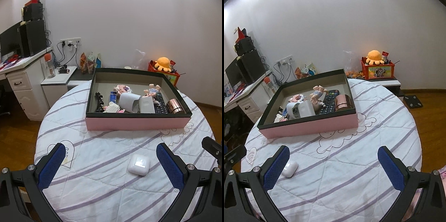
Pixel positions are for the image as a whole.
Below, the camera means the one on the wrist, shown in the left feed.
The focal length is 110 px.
Prompt: Can you tell how far the white earbud case @ column 138, row 164 is from the camera?
Response: I'd estimate 19.2 cm.

Prompt: what depth is the pink box @ column 137, row 122 at
Response: Estimated at 25.0 cm.

Prompt: Farther one, the striped quilt @ column 105, row 187 or the spot at pixel column 107, row 164?
Response: The spot at pixel column 107, row 164 is farther.

